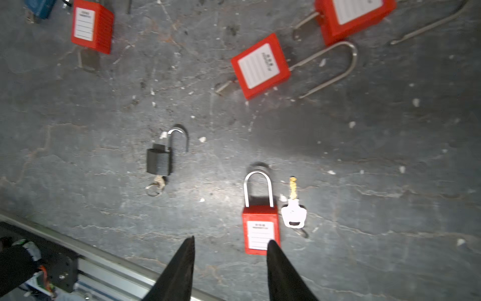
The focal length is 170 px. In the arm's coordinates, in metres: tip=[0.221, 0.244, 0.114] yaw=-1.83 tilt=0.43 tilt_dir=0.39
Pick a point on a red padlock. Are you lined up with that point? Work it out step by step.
Red padlock: at (259, 215)
Going straight down, the gripper lands at: (252, 184)
Gap right in the picture: about 0.011 m
Gap up in the picture: about -0.024 m
Picture right, in the arm's axes = (cos(yaw), sin(yaw)) = (cos(-1.83), sin(-1.83)) = (-0.256, -0.967)
Picture up, in the arm's axes = (-sin(yaw), cos(yaw)) = (0.967, -0.256)
Move = gap right * picture right + gap up * picture up = 0.011 * (-0.256, -0.967) + (-0.024) * (0.967, -0.256) = (-0.026, -0.004) m
Target = tip + move = (0.221, 0.244) + (-0.026, -0.004) = (0.195, 0.240) m
Distance to move = sqrt((-0.026)^2 + (-0.004)^2) = 0.026 m
Lined up (within 0.02 m)? 0.026 >= 0.02, so no
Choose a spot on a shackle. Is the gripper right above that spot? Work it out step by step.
Shackle: at (254, 171)
Going straight down, the gripper lands at: (252, 184)
Gap right in the picture: about 0.003 m
Gap up in the picture: about 0.015 m
Picture right, in the arm's axes = (cos(yaw), sin(yaw)) = (cos(-1.83), sin(-1.83)) = (-0.256, -0.967)
Picture up, in the arm's axes = (-sin(yaw), cos(yaw)) = (0.967, -0.256)
Move = gap right * picture right + gap up * picture up = 0.003 * (-0.256, -0.967) + 0.015 * (0.967, -0.256) = (0.014, -0.007) m
Target = tip + move = (0.221, 0.244) + (0.014, -0.007) = (0.235, 0.237) m
Distance to move = sqrt(0.014^2 + (-0.007)^2) = 0.016 m
Lined up (within 0.02 m)? 0.016 < 0.02, so yes
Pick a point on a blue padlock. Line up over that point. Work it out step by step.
Blue padlock: at (39, 11)
Going straight down, the gripper lands at: (252, 184)
Gap right in the picture: about -0.281 m
Gap up in the picture: about 0.204 m
Picture right, in the arm's axes = (cos(yaw), sin(yaw)) = (cos(-1.83), sin(-1.83)) = (-0.256, -0.967)
Picture up, in the arm's axes = (-sin(yaw), cos(yaw)) = (0.967, -0.256)
Move = gap right * picture right + gap up * picture up = -0.281 * (-0.256, -0.967) + 0.204 * (0.967, -0.256) = (0.269, 0.220) m
Target = tip + move = (0.221, 0.244) + (0.269, 0.220) = (0.490, 0.464) m
Distance to move = sqrt(0.269^2 + 0.220^2) = 0.348 m
Lined up already (within 0.02 m)? 0.348 >= 0.02, so no
